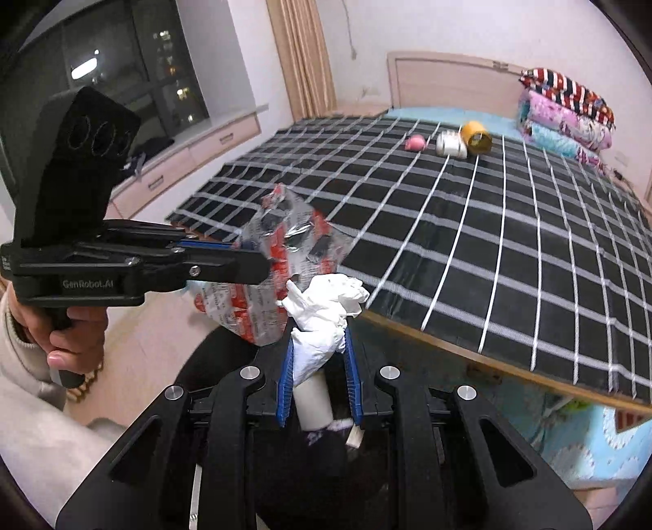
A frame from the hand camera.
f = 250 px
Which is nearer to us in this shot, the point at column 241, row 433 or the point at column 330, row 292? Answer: the point at column 241, row 433
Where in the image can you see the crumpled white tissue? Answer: column 321, row 313
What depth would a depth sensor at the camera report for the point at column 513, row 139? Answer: around 365 millimeters
